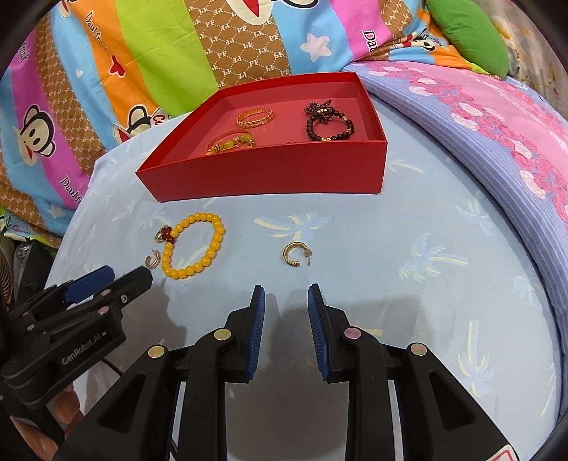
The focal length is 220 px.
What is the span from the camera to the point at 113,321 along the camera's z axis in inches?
3.18

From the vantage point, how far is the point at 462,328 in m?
0.10

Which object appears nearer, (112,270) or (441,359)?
(441,359)

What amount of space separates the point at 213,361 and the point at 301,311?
75 millimetres

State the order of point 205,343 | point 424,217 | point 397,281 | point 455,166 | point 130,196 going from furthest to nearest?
1. point 130,196
2. point 455,166
3. point 424,217
4. point 397,281
5. point 205,343

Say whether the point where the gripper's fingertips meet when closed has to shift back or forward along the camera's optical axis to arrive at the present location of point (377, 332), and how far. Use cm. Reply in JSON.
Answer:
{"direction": "back", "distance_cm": 1.8}

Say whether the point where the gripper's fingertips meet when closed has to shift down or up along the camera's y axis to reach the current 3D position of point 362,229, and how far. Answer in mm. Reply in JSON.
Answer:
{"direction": "up", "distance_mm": 43}

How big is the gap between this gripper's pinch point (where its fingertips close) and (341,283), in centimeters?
3.6

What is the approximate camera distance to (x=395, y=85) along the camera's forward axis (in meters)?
0.23

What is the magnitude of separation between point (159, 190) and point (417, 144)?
29.5cm

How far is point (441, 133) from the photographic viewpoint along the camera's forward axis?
0.573 feet

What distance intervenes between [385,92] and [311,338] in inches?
12.72

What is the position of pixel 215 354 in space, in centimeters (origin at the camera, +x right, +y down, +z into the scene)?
(-2.4, 4.0, 6.6)

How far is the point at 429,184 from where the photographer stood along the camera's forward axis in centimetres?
16.5

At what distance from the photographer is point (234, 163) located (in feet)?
0.55

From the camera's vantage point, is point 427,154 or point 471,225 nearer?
point 471,225

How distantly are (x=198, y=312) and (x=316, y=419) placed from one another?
0.10 meters

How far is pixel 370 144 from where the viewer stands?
0.435ft

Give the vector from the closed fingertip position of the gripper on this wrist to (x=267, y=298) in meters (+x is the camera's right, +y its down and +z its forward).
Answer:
(-0.013, 0.002, 0.010)

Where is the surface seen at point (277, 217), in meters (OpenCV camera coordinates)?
(-0.006, -0.017, 0.177)

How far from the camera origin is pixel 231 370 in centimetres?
6.4

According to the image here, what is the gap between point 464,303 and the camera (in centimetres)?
10.3

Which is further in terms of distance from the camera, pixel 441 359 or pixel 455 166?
pixel 455 166

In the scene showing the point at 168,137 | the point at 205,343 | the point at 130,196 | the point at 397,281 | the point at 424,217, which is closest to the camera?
the point at 205,343

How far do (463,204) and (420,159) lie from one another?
68mm

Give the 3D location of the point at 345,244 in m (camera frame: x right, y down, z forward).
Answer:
(0.042, 0.004, 0.150)

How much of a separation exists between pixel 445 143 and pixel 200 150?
1.031ft
